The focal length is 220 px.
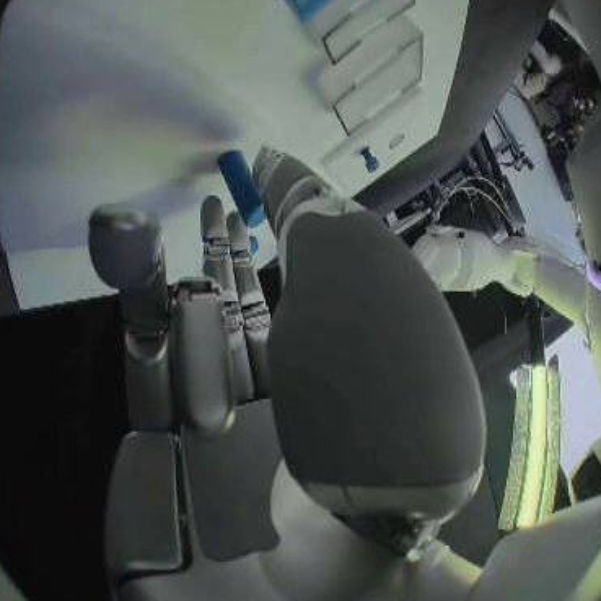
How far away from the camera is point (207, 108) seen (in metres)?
0.089

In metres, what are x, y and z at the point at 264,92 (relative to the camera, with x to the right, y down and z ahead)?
(-0.019, -0.092, 0.098)

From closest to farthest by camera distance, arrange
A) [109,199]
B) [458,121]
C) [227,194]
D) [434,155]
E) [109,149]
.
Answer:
1. [109,149]
2. [109,199]
3. [227,194]
4. [458,121]
5. [434,155]

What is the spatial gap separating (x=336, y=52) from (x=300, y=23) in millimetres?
22

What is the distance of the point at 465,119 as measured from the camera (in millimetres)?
268

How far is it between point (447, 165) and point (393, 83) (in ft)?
1.812

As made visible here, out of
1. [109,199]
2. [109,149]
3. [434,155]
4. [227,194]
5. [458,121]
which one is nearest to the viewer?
[109,149]

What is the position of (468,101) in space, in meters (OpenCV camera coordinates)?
(0.253, -0.225, 0.214)

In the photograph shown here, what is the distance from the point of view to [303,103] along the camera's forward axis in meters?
0.119

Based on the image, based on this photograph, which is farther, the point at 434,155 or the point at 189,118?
the point at 434,155

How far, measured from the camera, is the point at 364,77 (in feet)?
0.318

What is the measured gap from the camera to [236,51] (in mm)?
69

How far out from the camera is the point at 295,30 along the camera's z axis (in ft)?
0.233

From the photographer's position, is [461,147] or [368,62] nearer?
[368,62]

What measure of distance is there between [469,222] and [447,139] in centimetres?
125.2

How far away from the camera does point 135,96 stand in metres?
0.061

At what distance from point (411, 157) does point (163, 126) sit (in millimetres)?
360

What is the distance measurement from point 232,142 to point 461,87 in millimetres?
278

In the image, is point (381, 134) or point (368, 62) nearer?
point (368, 62)

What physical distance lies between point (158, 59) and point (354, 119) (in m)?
0.121

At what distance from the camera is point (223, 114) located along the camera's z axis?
9.8 cm

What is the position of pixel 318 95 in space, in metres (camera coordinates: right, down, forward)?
(0.013, -0.107, 0.118)

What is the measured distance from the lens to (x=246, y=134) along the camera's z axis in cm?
12.1
